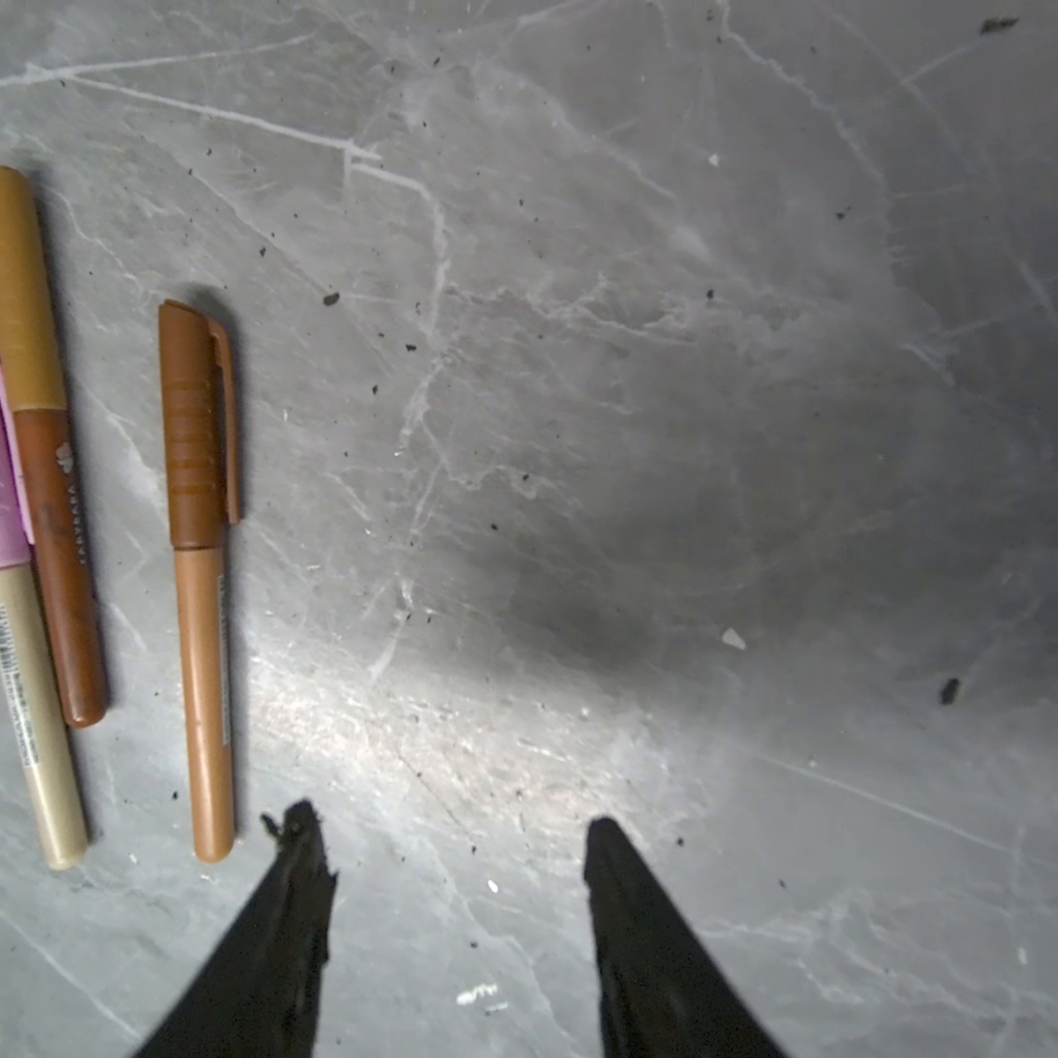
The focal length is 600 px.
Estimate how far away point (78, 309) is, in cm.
16.1
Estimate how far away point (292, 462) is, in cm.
15.7
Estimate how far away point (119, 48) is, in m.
0.155
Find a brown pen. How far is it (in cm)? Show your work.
Location: (198, 391)
Edge pixels: (192, 309), (228, 852)
Size in pixels = sqrt((228 - 192)**2 + (852 - 309)**2) = 544 px
Real size ~ 13.3 cm
Distance from the camera = focal length * real size / size in pixels = 600 * 13.3 / 544 = 14.7 cm
